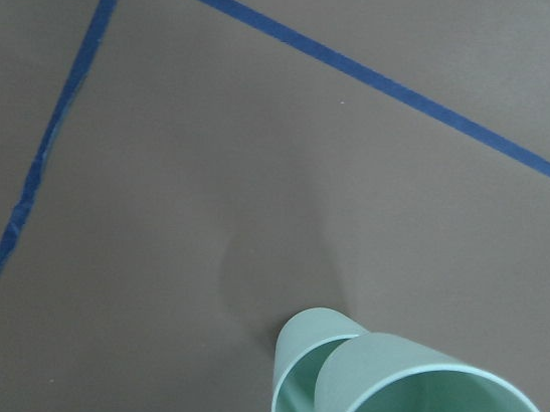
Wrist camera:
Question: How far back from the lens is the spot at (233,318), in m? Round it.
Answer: The spot at (233,318) appears at a camera distance of 0.31 m.

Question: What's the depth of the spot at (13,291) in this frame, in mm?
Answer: The distance between the lens and the spot at (13,291) is 295 mm.

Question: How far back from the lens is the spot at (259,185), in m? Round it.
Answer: Along the camera's viewing axis, the spot at (259,185) is 0.30 m out.

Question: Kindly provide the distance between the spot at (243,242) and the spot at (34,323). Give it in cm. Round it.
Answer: The spot at (243,242) and the spot at (34,323) sit about 14 cm from each other.

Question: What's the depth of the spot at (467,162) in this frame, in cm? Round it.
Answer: In camera coordinates, the spot at (467,162) has a depth of 31 cm.

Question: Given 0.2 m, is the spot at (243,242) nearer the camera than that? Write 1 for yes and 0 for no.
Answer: 0

